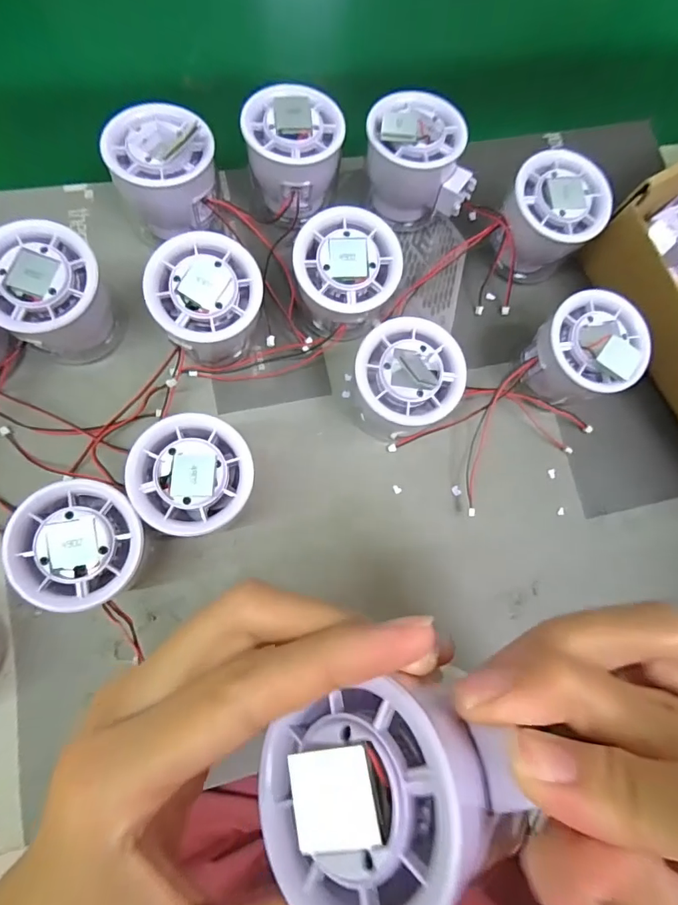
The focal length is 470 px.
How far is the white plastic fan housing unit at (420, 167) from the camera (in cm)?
29.0
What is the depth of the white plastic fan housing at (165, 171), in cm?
26.7
